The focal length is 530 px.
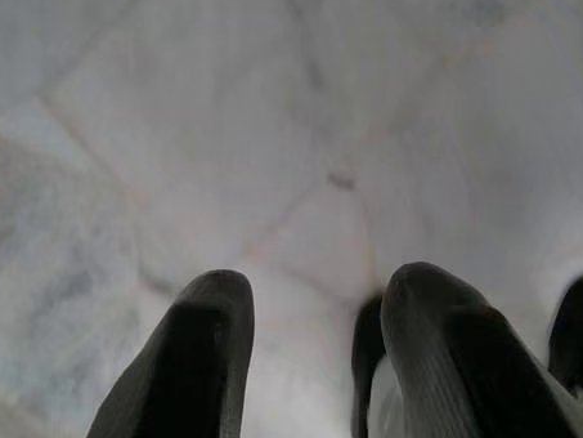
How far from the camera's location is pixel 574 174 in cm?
63.6

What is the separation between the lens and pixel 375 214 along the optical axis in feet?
2.128

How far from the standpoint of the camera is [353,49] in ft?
2.130

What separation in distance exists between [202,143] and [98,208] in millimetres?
159

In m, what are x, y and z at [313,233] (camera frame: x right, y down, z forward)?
(0.026, 0.019, 0.653)

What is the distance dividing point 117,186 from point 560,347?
549 mm

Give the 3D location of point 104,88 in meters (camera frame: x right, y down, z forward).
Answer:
(-0.238, -0.165, 0.665)

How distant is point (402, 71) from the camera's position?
0.645m

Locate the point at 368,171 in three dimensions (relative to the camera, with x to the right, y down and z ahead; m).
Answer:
(0.093, -0.057, 0.649)

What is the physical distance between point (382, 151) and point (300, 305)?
8.54 inches

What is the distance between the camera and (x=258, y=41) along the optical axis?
0.656 m

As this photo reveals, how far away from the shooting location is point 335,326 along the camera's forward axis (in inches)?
25.73

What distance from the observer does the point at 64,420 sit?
0.675m

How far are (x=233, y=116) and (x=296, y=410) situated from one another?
382 millimetres

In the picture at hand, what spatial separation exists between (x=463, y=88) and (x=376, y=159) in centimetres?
13.3

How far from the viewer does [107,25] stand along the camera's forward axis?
665 millimetres

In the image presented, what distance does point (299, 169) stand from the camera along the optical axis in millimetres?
654

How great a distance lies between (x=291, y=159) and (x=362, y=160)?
8.7 cm
